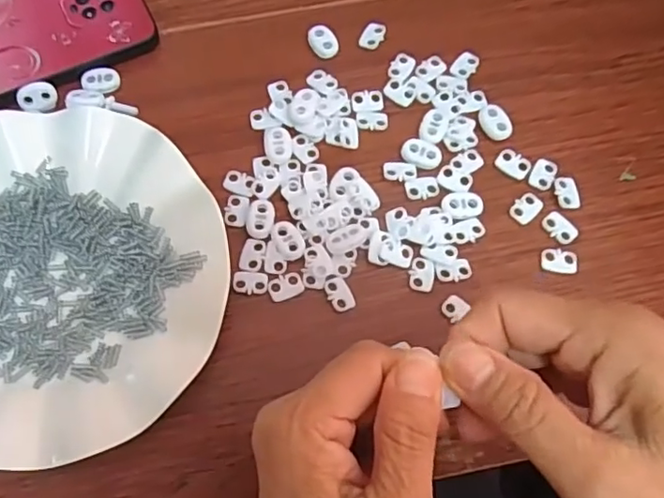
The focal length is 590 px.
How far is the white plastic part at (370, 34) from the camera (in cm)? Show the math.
Endpoints: (358, 38), (385, 38)
Real size ≈ 1.6 cm
Size in the image = 385 - 358 = 27 px
Distance from the camera = focal length × real size / size in the image = 590 × 1.6 / 27 = 35.0 cm
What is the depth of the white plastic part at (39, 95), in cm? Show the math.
Endpoints: (15, 97), (58, 97)
Real size ≈ 2.5 cm
Size in the image = 58 - 15 = 43 px
Distance from the camera = focal length × real size / size in the image = 590 × 2.5 / 43 = 34.3 cm
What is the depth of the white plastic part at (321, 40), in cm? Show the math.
Endpoints: (323, 24), (323, 59)
Real size ≈ 2.1 cm
Size in the image = 59 - 24 = 35 px
Distance from the camera = focal length × real size / size in the image = 590 × 2.1 / 35 = 35.4 cm
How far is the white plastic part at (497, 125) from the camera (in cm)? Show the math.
Endpoints: (484, 106), (506, 139)
Real size ≈ 2.3 cm
Size in the image = √((506 - 484)² + (139 - 106)²) = 40 px
Distance from the camera = focal length × real size / size in the image = 590 × 2.3 / 40 = 33.9 cm
